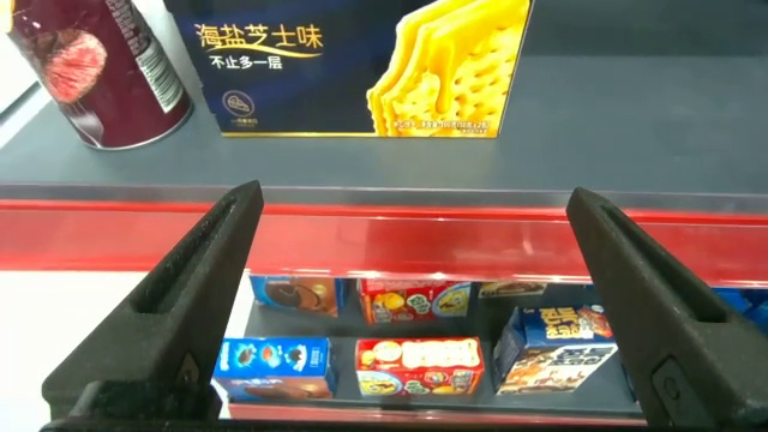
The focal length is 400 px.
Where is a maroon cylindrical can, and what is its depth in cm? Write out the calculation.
Pixel: (89, 46)
Edges: (52, 94), (149, 27)
Apparent size = sqrt((149 - 52)^2 + (94 - 27)^2) = 118 px
True size: about 6.0 cm
Depth = focal length * true size / apparent size = 400 * 6.0 / 118 = 20.3 cm
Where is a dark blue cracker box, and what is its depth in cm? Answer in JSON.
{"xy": [270, 367], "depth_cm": 46.0}
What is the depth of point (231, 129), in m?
0.227
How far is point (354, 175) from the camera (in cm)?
21.0
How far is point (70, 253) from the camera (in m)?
0.217
